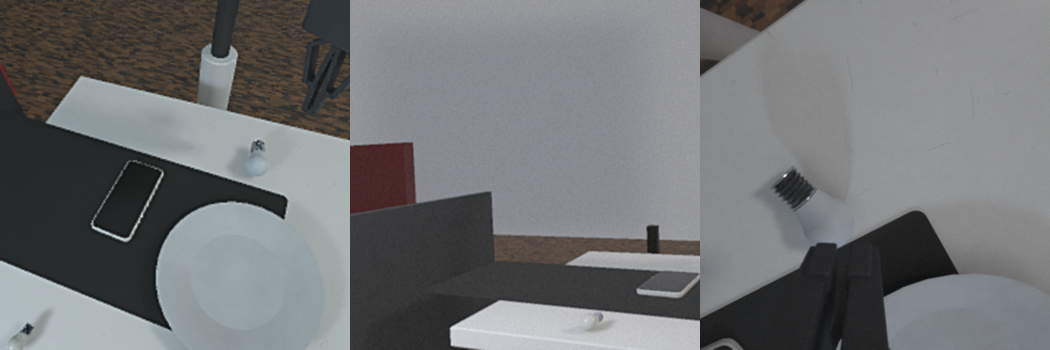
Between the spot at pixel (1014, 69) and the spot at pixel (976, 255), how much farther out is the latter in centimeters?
~5.4cm
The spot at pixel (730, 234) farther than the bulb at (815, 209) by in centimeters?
~4.4cm
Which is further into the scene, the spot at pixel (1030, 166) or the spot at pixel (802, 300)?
the spot at pixel (1030, 166)
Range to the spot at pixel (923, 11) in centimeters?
~20.3cm
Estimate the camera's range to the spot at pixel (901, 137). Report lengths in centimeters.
~23.3cm
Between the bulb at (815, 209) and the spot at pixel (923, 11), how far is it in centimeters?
~16.3cm
